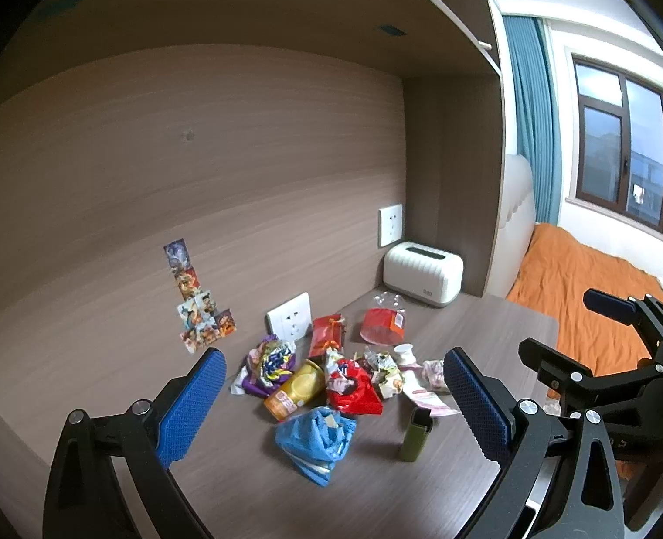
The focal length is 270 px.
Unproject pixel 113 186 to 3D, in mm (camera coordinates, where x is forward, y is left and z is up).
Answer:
(208, 235, 93)

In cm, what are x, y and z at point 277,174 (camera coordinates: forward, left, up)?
(35.9, 7.6, 13.6)

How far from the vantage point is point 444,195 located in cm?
54.1

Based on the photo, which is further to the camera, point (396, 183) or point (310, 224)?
point (396, 183)

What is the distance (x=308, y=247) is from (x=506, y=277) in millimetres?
838

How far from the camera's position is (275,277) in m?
0.412

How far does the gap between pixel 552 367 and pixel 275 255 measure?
0.371m

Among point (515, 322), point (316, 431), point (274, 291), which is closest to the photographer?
point (316, 431)

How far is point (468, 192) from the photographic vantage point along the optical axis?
497mm

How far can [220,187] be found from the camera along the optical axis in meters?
0.307

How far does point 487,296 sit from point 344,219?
0.387m

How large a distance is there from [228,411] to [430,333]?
37.7cm

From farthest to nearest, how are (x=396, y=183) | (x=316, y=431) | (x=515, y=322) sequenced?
(x=396, y=183)
(x=515, y=322)
(x=316, y=431)

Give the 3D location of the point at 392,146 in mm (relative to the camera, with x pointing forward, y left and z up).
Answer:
(526, -133, 267)

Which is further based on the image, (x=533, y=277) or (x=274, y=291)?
(x=533, y=277)

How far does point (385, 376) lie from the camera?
0.319 m

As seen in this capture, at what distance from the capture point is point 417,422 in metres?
0.233

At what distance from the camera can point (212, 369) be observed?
0.093 meters

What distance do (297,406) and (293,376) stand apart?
0.043 meters

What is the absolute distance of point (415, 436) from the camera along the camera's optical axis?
0.223m

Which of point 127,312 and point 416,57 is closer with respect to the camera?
point 127,312

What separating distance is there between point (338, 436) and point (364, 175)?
438mm

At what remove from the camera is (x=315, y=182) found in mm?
412
